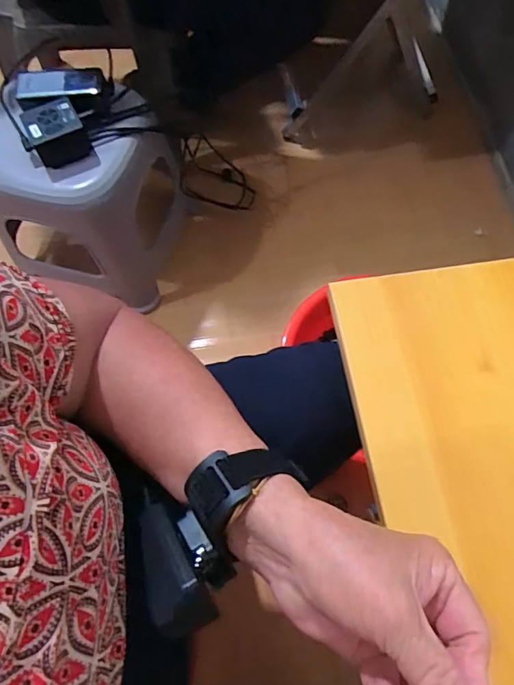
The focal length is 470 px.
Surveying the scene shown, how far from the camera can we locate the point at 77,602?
0.705 ft

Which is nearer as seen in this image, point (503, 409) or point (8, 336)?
point (8, 336)

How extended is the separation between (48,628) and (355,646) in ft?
0.458

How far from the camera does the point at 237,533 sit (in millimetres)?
242

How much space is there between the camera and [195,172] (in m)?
1.019

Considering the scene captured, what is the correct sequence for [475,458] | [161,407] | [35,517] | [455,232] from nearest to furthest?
[35,517] → [161,407] → [475,458] → [455,232]

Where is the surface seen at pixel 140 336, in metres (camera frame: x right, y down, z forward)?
(-0.074, -0.004, 0.297)

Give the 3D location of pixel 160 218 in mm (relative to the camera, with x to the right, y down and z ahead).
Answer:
(-193, -250, 936)

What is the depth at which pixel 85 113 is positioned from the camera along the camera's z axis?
26.05 inches

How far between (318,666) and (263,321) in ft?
1.890

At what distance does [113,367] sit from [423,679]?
219 millimetres

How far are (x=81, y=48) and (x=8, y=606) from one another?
2.644 feet

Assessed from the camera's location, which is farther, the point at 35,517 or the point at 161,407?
the point at 161,407

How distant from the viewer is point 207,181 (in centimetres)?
102.3

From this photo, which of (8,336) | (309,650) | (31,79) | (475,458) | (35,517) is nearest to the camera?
(35,517)

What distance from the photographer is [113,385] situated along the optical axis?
0.286 meters

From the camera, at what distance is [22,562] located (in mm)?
189

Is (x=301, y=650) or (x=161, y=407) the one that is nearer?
(x=161, y=407)

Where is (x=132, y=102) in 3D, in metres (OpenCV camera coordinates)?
(-0.184, -0.354, 0.684)

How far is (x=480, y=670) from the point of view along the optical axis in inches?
7.86

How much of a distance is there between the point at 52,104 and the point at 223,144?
0.474 meters

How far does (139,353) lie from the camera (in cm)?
28.5

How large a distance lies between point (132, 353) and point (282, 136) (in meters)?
0.933
